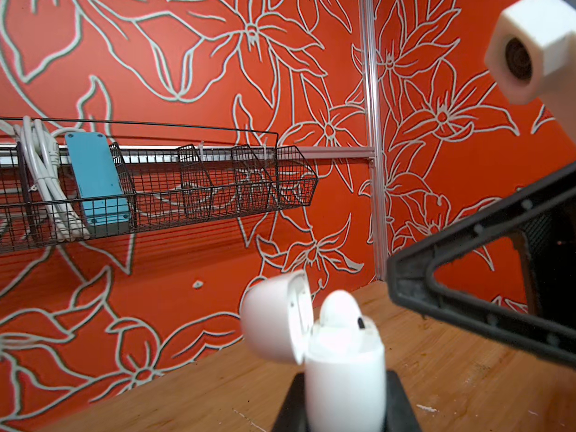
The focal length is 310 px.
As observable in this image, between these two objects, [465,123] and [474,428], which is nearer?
[474,428]

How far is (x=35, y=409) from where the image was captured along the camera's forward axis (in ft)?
1.894

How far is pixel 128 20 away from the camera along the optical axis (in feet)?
2.027

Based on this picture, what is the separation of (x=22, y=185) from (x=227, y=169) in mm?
321

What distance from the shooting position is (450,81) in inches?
29.88

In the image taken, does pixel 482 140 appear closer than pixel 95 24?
No

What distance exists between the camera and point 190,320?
70.3 cm

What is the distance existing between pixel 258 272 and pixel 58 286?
0.364 meters

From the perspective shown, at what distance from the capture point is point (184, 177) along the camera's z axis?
675 mm

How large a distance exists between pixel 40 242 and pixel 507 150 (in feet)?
2.877

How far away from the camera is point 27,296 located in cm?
56.8

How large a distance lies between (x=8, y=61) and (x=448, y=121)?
0.876m

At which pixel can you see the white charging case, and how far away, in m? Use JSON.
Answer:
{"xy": [345, 405], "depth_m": 0.069}

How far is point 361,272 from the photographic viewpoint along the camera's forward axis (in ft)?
3.248

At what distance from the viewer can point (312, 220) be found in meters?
0.874

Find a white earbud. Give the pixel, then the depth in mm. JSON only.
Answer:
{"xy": [340, 311], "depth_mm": 81}

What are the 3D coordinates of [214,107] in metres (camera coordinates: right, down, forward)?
(-0.151, -0.220, 0.709)

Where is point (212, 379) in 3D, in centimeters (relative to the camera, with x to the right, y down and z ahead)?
(-12.9, 27.4, 59.7)

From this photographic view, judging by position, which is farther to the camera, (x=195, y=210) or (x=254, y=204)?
(x=254, y=204)
